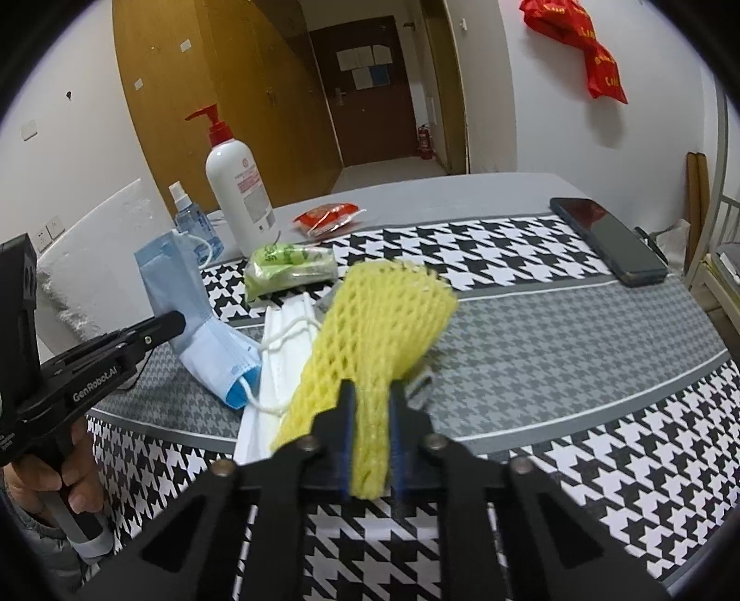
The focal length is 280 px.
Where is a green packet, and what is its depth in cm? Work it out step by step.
Pixel: (287, 268)
Edges: (280, 243), (293, 288)
Span in pixels = sqrt((293 - 280)^2 + (288 - 243)^2) = 47 px
Physical span: about 4.1 cm
Distance = focal length * physical span / span in pixels = 280 * 4.1 / 47 = 24.4 cm
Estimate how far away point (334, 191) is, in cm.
277.5
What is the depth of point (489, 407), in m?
0.141
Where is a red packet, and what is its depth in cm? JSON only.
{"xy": [331, 215], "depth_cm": 30.8}
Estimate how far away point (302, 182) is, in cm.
200.0
